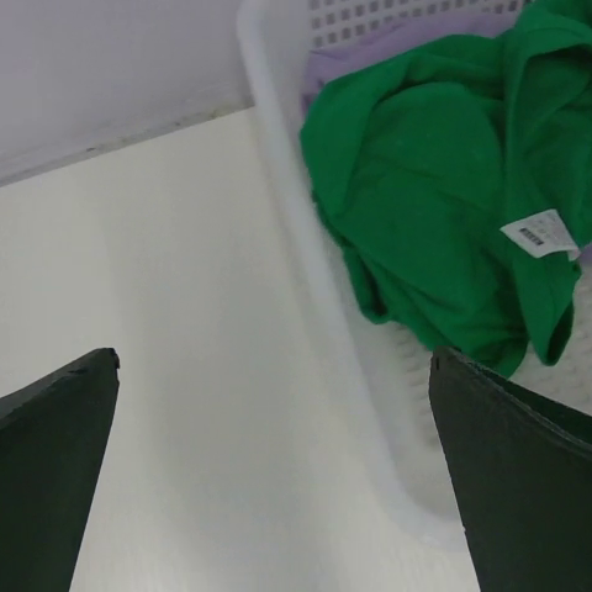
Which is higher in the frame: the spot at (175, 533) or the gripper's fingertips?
In the frame, the gripper's fingertips appear higher than the spot at (175, 533).
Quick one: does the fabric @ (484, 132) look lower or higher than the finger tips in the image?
The fabric @ (484, 132) is higher in the image.
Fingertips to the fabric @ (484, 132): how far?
201 mm away.
